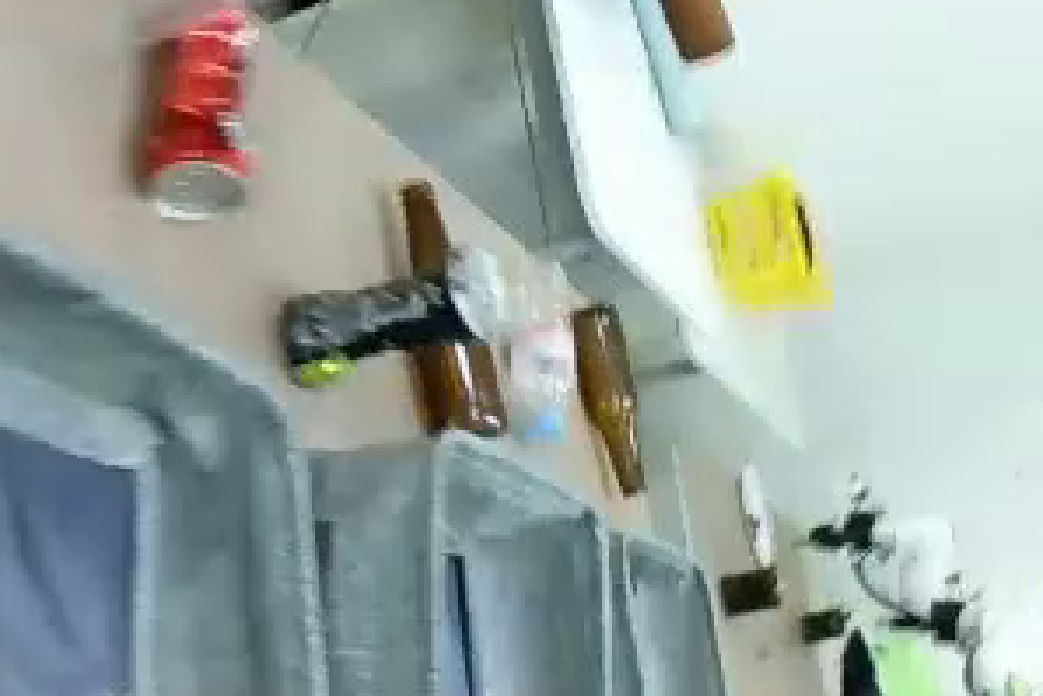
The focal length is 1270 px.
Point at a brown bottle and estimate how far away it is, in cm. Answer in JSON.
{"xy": [600, 344], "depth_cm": 124.7}
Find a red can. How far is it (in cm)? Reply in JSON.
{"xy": [197, 134], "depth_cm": 63.9}
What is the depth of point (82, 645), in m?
0.511
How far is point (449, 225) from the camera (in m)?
1.038
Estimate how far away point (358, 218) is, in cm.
87.8
